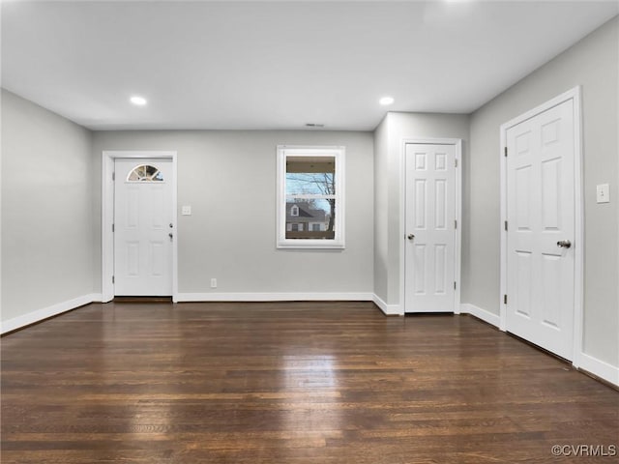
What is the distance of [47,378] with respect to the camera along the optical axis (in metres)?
2.08

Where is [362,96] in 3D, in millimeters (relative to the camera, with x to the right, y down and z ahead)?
(554, -1429, 3178)

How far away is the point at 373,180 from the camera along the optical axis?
4.32m

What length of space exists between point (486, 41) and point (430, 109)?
132 cm

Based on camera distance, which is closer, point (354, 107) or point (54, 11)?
point (54, 11)

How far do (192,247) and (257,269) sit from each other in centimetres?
97

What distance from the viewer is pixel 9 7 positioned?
6.24 feet

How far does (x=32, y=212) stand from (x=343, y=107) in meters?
3.68

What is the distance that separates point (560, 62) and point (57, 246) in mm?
5457

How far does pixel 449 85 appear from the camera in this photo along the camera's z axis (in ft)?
9.75

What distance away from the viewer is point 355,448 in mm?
1418

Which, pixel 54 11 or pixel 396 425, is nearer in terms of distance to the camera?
pixel 396 425

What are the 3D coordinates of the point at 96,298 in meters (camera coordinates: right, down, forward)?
(-3.03, 0.94, 4.30)

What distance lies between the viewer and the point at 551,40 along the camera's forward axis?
225 centimetres

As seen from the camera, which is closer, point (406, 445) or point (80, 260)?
point (406, 445)

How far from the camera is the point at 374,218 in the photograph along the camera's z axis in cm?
429

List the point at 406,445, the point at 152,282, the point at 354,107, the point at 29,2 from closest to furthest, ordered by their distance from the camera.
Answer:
1. the point at 406,445
2. the point at 29,2
3. the point at 354,107
4. the point at 152,282

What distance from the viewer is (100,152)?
432 cm

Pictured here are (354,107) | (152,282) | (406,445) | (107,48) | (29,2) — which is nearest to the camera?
(406,445)

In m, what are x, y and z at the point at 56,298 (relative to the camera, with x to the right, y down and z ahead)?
(-3.07, 0.80, 3.67)

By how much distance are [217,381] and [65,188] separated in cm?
342

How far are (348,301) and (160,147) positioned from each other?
3.47 metres

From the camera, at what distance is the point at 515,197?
2936 mm
